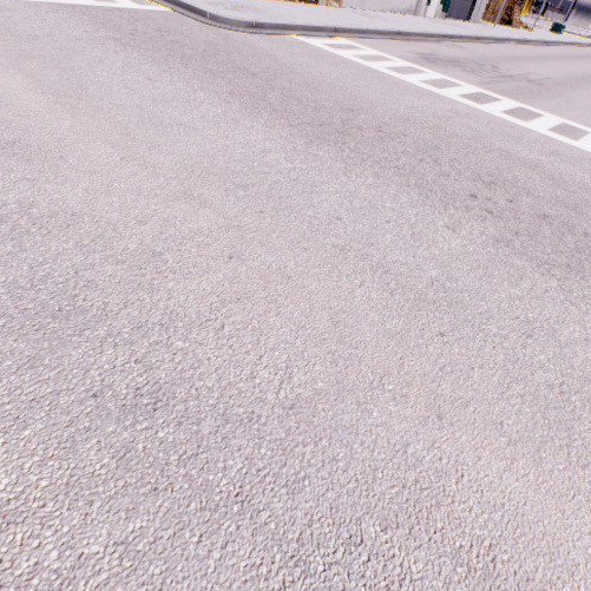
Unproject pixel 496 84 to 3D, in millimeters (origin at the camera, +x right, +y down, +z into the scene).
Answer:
(7518, -7844, 14013)

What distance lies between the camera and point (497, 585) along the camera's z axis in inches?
77.1

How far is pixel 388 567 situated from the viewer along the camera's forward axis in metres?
1.98

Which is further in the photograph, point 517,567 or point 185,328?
point 185,328

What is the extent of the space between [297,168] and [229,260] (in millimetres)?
2538

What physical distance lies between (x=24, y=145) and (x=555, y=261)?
690 centimetres

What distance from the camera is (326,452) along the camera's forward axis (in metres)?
2.45

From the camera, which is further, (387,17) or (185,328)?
(387,17)

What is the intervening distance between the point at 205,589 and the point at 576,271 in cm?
527

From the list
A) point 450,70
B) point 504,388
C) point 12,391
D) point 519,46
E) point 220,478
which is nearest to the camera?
point 220,478

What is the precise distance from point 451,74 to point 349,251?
43.4 ft

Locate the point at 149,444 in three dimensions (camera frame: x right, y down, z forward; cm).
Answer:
(-90, 93, 237)

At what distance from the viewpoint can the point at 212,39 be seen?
11467 mm

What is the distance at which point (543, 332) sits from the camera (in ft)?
12.0

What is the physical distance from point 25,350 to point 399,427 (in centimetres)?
270

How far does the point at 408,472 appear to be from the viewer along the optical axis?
7.88 feet

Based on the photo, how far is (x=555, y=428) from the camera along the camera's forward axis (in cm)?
279

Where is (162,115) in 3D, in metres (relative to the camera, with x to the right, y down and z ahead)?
(-2.14, -2.91, 6.50)

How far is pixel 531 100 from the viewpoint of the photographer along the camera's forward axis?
12.8 meters

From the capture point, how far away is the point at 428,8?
2999 cm

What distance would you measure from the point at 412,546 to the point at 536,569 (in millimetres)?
755

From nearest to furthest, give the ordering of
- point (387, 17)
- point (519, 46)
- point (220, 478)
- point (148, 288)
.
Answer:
point (220, 478) < point (148, 288) < point (387, 17) < point (519, 46)

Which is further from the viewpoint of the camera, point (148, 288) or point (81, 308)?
point (148, 288)
